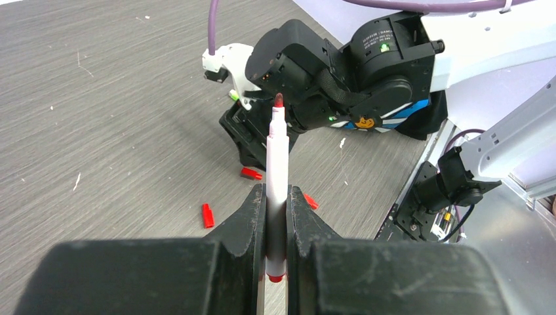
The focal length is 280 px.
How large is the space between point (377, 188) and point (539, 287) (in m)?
0.402

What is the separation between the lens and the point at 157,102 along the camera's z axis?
1.523ft

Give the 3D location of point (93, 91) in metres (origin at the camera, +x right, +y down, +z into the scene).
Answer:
(-0.285, -0.104, 0.433)

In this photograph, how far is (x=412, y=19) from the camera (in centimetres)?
25.5

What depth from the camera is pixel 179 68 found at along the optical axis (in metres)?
0.516

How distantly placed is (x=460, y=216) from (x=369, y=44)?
0.501 m

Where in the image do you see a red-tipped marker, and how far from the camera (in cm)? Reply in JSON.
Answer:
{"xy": [275, 165], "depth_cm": 11.5}

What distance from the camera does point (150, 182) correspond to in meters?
0.398

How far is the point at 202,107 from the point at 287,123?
22.1cm

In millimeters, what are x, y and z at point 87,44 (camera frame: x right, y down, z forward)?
(-319, -191, 469)

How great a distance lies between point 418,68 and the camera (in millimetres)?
239

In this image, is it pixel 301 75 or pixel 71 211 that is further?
pixel 71 211

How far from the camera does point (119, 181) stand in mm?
384

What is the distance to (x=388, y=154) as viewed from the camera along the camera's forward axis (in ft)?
1.989

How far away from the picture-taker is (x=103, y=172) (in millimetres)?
383

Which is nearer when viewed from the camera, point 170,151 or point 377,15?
point 170,151

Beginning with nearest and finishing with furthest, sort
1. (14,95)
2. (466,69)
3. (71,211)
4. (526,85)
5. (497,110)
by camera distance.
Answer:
(466,69), (71,211), (14,95), (526,85), (497,110)

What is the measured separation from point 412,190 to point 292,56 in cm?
44.0
